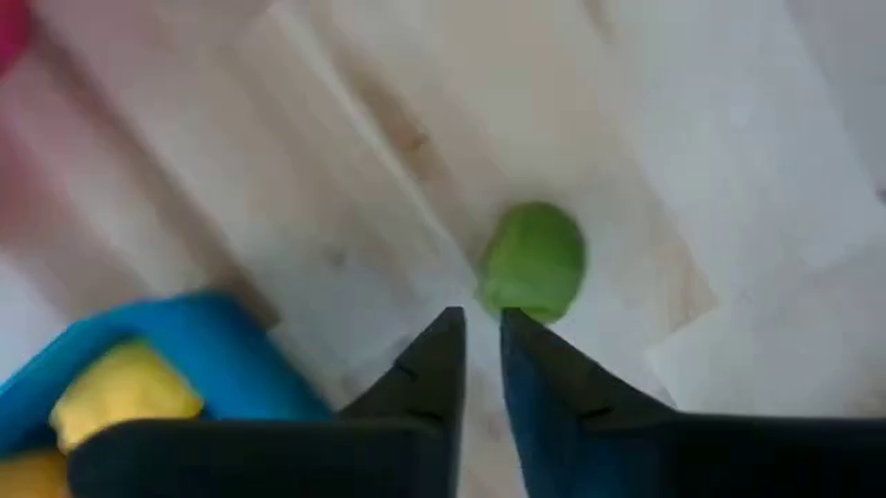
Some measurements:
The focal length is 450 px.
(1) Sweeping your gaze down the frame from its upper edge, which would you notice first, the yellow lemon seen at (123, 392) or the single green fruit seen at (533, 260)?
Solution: The single green fruit.
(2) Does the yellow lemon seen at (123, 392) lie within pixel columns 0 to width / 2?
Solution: Yes.
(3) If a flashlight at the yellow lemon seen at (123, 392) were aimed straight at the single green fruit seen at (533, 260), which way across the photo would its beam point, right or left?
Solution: Right.
